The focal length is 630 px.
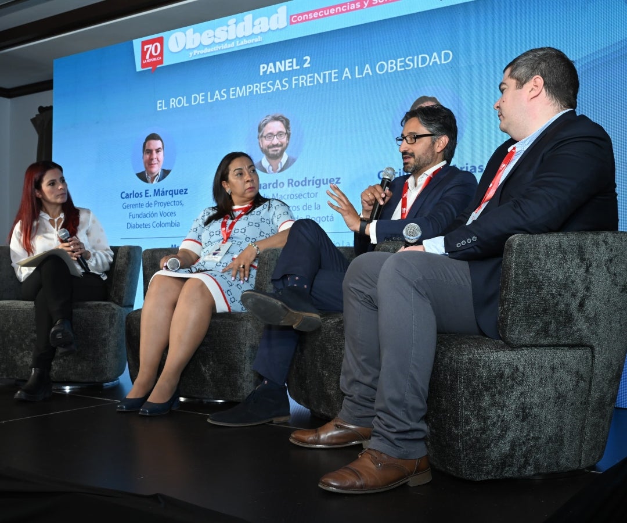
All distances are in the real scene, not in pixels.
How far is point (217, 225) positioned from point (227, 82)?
243 centimetres

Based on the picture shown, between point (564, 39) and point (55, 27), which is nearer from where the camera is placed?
point (564, 39)

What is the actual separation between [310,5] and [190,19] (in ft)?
5.51

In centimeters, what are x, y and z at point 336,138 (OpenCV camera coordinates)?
(16, -88, 450)

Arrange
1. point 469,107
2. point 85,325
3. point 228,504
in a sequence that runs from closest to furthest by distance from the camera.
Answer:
point 228,504 < point 85,325 < point 469,107

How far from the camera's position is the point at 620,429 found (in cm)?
239

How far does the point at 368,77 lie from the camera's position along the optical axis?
4.32 metres

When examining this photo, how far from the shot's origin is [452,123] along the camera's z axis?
2.66 m

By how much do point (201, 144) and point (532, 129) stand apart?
12.5 feet

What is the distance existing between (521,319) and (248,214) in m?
1.68

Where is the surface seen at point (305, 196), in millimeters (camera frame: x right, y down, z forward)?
(-62, -477, 4637)

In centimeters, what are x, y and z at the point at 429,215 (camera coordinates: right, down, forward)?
(44, -17, 235)

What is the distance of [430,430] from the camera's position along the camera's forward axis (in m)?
1.71

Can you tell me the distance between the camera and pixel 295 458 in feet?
6.06

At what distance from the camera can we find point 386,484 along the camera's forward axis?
1.52 m

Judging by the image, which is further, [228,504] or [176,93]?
[176,93]

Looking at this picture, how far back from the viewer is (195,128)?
17.4 feet

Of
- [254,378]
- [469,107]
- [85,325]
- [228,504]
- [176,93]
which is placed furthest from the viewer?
[176,93]

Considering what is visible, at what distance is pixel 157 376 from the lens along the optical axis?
2.89 meters

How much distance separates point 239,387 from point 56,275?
1050 mm

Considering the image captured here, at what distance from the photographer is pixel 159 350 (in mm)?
2598

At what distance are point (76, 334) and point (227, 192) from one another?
1.04m

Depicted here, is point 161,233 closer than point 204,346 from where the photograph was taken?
No
